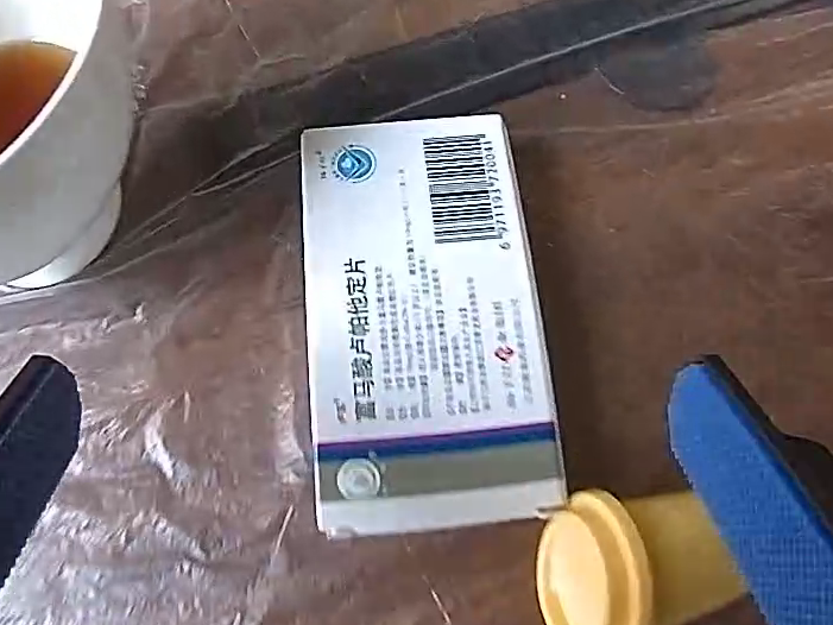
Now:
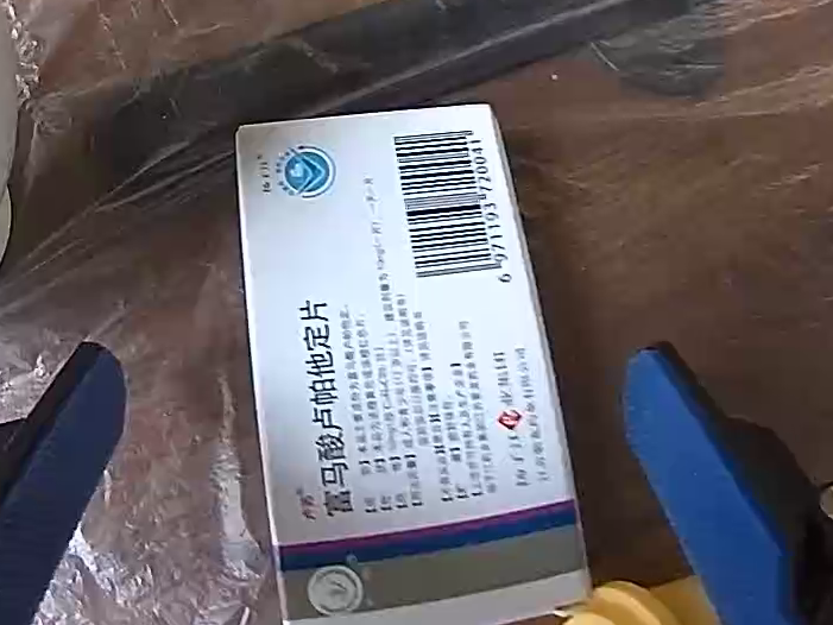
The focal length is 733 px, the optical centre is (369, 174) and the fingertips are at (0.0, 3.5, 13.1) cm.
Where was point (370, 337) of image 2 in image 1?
[397, 286]
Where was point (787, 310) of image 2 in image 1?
[761, 290]
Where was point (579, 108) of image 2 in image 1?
[582, 120]
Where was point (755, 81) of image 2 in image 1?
[743, 97]
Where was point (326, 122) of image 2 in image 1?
[371, 127]
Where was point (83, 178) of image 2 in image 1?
[182, 171]
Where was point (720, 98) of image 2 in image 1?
[709, 111]
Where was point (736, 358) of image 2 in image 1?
[711, 326]
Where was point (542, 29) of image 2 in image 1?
[555, 57]
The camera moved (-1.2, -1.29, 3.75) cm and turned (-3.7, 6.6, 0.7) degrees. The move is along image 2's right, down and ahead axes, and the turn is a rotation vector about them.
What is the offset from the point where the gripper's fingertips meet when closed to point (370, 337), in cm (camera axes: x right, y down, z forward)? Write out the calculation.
Same point in image 1: (397, 286)
Lens distortion: small
With the camera's turn undone = (397, 286) rotated by (3.7, -6.6, -0.7) degrees = (314, 238)
Disparity in y = 238 - 337 = -99 px
Pixels from centre = 238 - 174 = 64 px
Depth = (focal length * move down - pixels from centre * move ahead) / disparity = (733 * (-1.29) - 64 * 3.75) / (-99) = (-945.57 - 240) / (-99) = -1185.57 / (-99) = 12.0 cm
Right of the camera = (x - centre x) * depth / focal length = (370 - 369) * 12.0 / 733 = 0.0 cm
Down from the camera = (y - centre y) * depth / focal length = (337 - 174) * 12.0 / 733 = 2.7 cm
Offset = (right, down, depth) - fingertips = (0.0, 2.7, 12.0) - (0.0, 3.5, 13.1) = (0.0, -0.8, -1.1) cm
Is that point where the fingertips would close? maybe
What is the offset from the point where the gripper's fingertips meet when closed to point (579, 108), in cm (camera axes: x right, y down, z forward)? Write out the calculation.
Same point in image 1: (582, 120)
Lens distortion: small
With the camera's turn undone = (582, 120) rotated by (3.7, -6.6, -0.7) degrees = (493, 72)
Disparity in x = 493 - 579 = -86 px
Pixels from centre = 493 - 369 = 124 px
Depth = (focal length * move right - pixels from centre * move ahead) / disparity = (733 * (-1.2) - 124 * 3.75) / (-86) = (-879.6 - 465) / (-86) = -1344.6 / (-86) = 15.6 cm
Right of the camera = (x - centre x) * depth / focal length = (579 - 369) * 15.6 / 733 = 4.5 cm
Down from the camera = (y - centre y) * depth / focal length = (108 - 174) * 15.6 / 733 = -1.4 cm
Offset = (right, down, depth) - fingertips = (4.5, -1.4, 15.6) - (0.0, 3.5, 13.1) = (4.5, -4.9, 2.5) cm
Is that point where the fingertips would close? no
